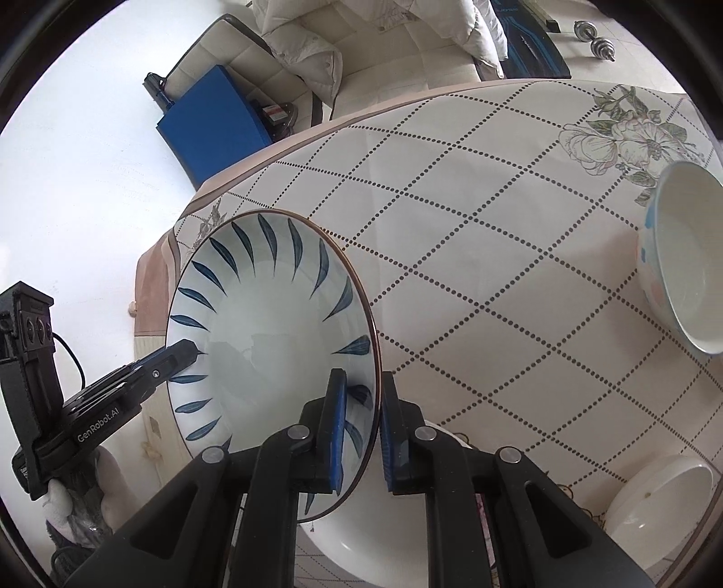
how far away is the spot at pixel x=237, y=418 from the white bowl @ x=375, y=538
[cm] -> About 18 cm apart.
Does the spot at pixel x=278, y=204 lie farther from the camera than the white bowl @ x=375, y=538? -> Yes
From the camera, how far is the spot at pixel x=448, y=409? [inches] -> 8 in, roughly.
